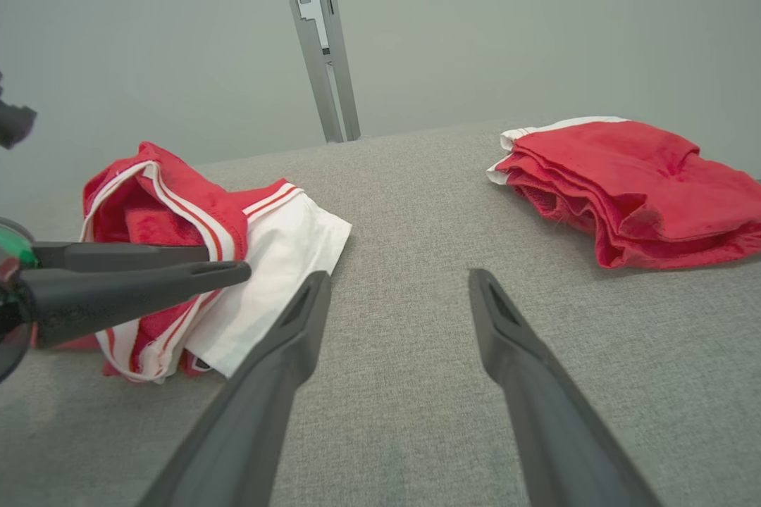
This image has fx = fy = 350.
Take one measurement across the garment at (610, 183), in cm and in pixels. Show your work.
Actual span: about 17.7 cm
Edge pixels: (516, 129), (740, 258)
Span in pixels = sqrt((740 - 516)^2 + (258 - 129)^2) = 258 px
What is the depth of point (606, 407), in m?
0.168
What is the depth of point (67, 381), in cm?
20.8
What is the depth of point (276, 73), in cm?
66.2
